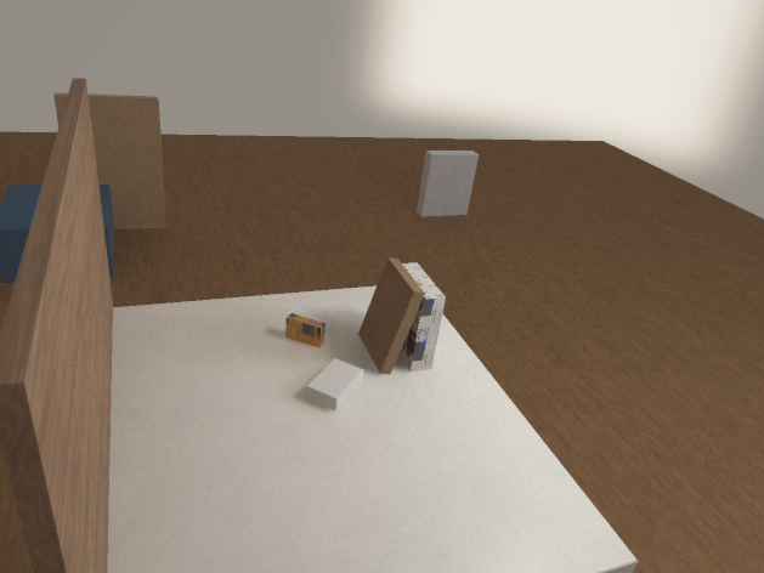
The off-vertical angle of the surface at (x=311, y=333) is 1 degree.
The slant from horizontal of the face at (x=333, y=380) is 0 degrees.
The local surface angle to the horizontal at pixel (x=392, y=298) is 76 degrees.
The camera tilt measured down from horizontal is 30 degrees.
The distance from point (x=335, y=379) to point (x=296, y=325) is 6.5 inches.
